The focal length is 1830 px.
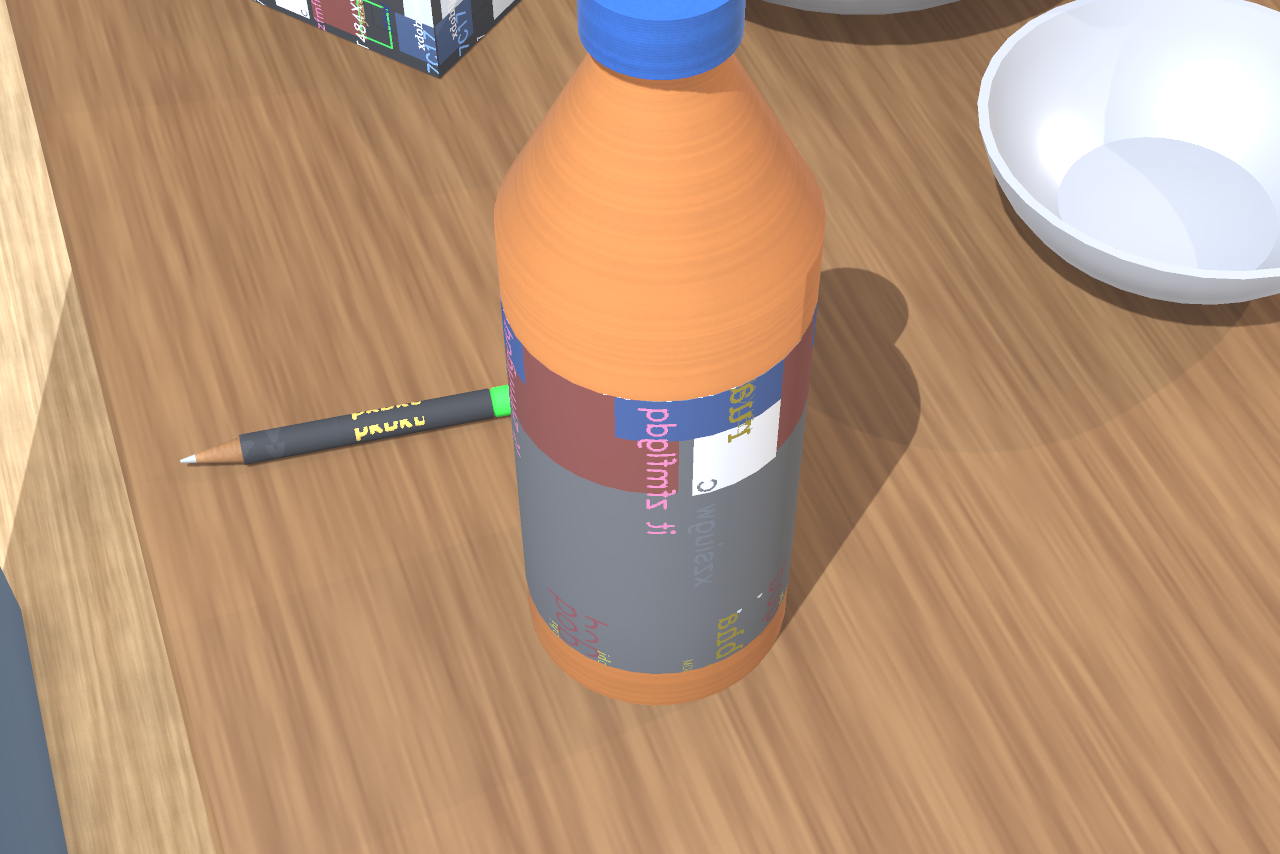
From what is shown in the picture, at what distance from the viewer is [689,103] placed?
1.078 ft

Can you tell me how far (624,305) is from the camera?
0.34 metres

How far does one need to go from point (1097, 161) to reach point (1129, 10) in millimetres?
47

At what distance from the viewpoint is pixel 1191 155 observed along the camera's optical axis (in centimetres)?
56.9

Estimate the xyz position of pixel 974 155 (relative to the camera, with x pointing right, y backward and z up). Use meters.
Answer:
(0.105, -0.576, 0.085)

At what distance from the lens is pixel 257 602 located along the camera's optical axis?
0.47 m

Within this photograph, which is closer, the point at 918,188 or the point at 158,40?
the point at 918,188

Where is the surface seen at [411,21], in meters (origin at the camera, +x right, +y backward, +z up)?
(-0.073, -0.586, 0.130)

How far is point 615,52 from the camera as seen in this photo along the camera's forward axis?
12.56 inches

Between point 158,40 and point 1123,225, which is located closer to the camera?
point 1123,225

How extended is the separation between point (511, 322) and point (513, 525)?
12.4cm

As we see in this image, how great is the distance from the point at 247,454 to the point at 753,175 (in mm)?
206

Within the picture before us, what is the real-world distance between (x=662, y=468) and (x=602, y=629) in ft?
0.22

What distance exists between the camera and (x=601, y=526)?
15.64 inches

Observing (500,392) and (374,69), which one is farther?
(374,69)

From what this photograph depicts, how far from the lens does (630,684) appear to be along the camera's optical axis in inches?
17.53

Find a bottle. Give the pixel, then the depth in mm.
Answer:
[658, 353], 350 mm

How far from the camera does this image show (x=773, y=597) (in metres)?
0.44
